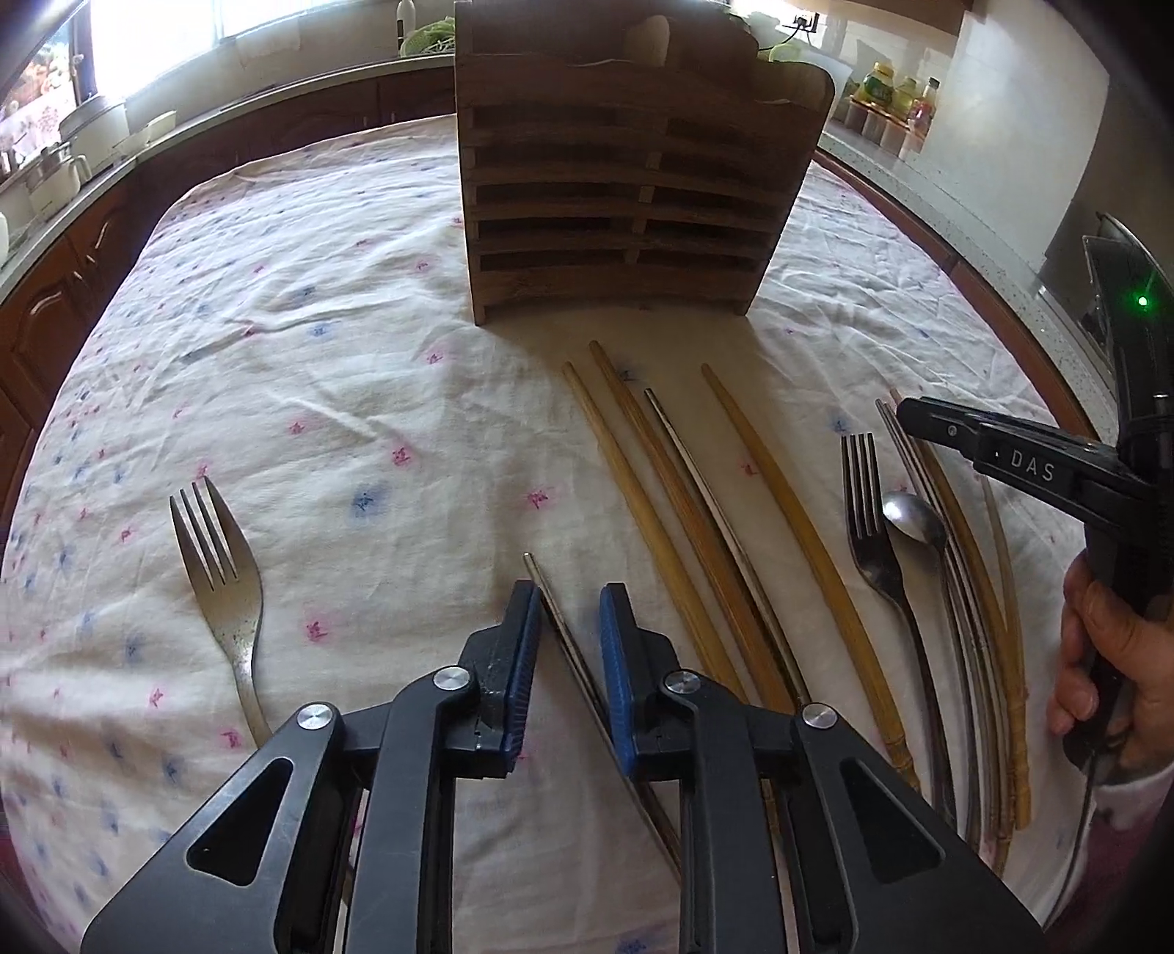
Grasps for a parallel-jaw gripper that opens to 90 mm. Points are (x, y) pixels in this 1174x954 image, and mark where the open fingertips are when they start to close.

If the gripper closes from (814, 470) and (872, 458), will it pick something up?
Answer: Yes

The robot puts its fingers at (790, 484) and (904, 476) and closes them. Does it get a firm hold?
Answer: Yes

